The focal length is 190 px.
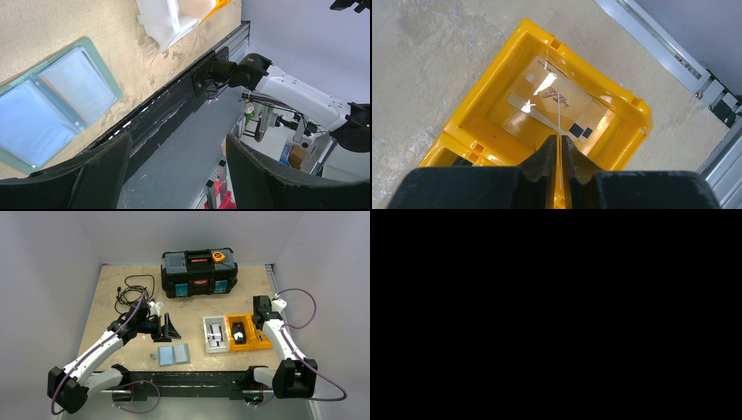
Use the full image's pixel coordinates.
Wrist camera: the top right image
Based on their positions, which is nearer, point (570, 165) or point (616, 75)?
point (570, 165)

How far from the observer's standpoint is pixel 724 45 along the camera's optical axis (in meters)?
0.231

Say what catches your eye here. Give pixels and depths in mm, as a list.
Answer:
- metal rail (658, 47): 268 mm
- thin credit card (558, 109): 236 mm
- orange bin (476, 105): 168 mm
- tan-orange credit card (555, 97): 234 mm

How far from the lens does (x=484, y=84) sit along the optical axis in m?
0.164

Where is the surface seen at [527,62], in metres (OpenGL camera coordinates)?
(-0.034, 0.049, -0.229)

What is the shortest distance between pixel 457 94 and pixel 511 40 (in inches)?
4.61

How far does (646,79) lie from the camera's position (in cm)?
25.3

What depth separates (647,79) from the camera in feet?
0.830

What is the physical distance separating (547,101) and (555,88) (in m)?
0.018

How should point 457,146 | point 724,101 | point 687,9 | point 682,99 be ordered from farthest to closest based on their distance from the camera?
point 724,101
point 682,99
point 687,9
point 457,146

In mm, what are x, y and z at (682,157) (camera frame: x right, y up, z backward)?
(176, -74, -263)

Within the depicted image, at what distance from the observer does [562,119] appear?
9.33 inches

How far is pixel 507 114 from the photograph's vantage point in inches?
9.37

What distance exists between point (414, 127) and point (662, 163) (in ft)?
1.062

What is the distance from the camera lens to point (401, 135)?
9.26 inches

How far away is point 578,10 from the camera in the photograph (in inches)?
9.58

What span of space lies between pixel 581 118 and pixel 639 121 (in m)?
0.068

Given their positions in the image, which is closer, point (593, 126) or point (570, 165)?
point (570, 165)
